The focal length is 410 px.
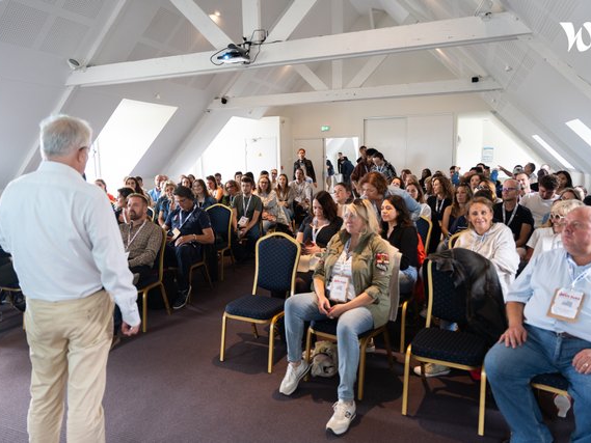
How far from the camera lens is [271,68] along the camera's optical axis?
10550mm

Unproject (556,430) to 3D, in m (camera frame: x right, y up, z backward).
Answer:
(1.42, -1.14, -2.28)

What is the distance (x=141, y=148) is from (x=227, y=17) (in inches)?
133

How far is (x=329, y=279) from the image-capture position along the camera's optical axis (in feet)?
9.03

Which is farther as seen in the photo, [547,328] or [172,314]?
[172,314]

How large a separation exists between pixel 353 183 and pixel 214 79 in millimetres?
4552

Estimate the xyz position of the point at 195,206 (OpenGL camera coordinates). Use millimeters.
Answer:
(-1118, 163, -4577)

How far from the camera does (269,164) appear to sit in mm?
13107

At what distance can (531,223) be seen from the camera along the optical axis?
3.94 meters

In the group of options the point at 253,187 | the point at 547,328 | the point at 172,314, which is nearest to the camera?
the point at 547,328

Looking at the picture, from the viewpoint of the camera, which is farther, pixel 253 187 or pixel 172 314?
pixel 253 187

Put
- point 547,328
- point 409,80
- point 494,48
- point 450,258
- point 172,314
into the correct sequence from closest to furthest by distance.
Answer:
point 547,328, point 450,258, point 172,314, point 494,48, point 409,80

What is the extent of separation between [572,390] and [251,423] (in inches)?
64.0

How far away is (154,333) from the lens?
11.8ft

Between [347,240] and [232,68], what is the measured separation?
352cm

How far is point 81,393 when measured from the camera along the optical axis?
1.68 metres

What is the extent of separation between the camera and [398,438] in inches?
87.3

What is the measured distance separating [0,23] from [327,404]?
557 cm

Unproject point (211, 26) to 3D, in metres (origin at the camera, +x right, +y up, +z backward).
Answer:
(-1.08, 2.51, -5.25)

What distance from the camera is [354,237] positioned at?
278 cm

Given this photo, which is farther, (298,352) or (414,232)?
(414,232)

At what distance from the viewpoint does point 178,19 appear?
6.75m

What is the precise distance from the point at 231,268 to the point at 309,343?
3.08m
